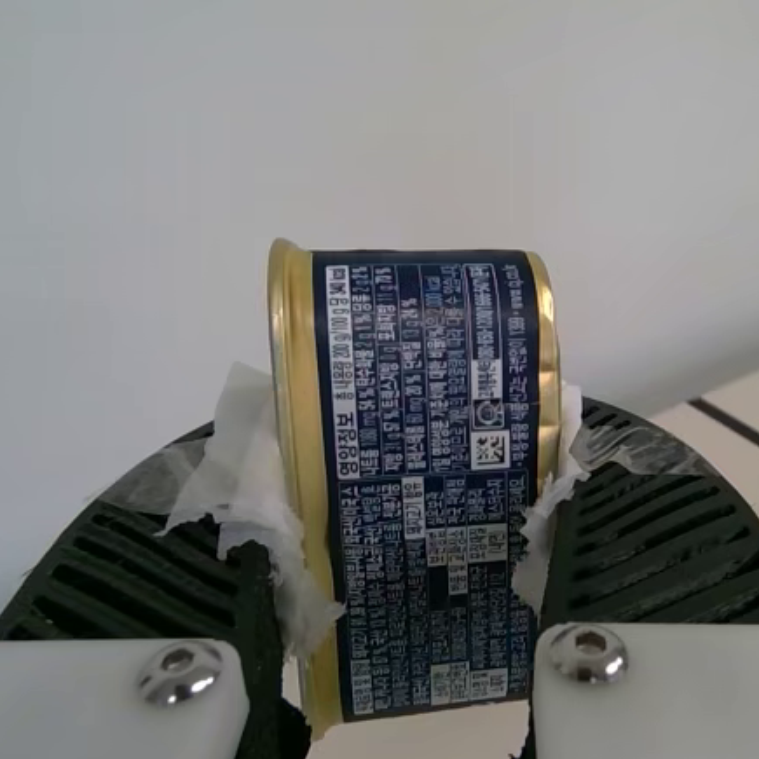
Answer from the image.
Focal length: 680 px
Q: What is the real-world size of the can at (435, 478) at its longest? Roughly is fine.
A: 3 inches
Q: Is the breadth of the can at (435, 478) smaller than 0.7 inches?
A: No
